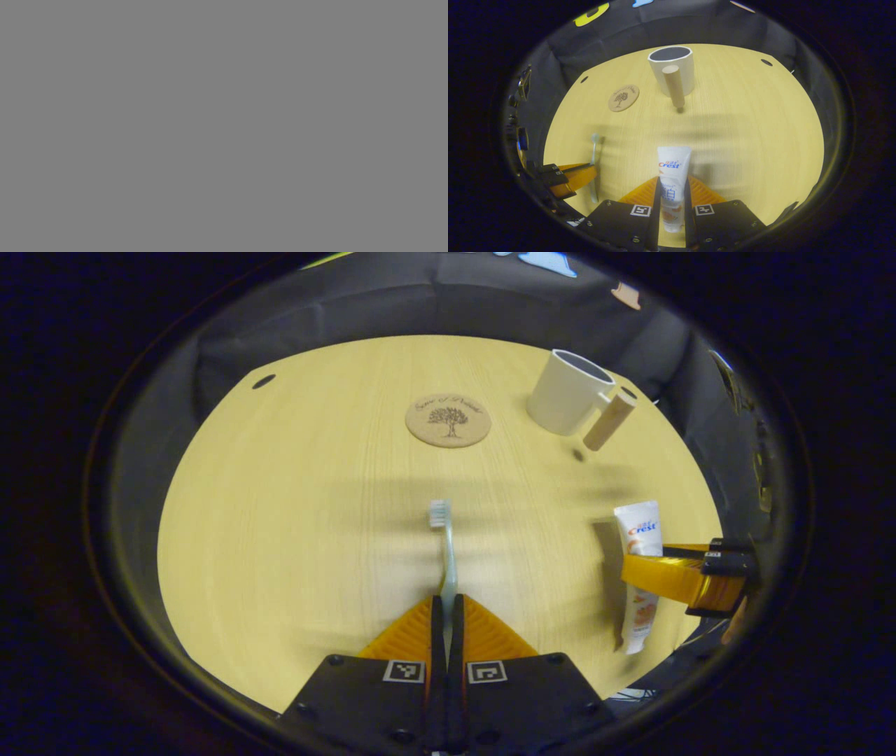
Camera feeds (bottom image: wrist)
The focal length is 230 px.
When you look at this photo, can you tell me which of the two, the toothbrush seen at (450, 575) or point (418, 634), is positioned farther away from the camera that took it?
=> It would be the toothbrush seen at (450, 575).
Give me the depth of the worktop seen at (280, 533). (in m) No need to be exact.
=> That's 0.16 m.
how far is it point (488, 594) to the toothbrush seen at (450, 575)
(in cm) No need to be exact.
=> Around 4 cm, point to point.
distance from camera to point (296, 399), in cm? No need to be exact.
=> I'd say 23 cm.
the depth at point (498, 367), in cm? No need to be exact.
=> Approximately 29 cm.
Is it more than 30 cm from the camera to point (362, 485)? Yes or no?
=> no
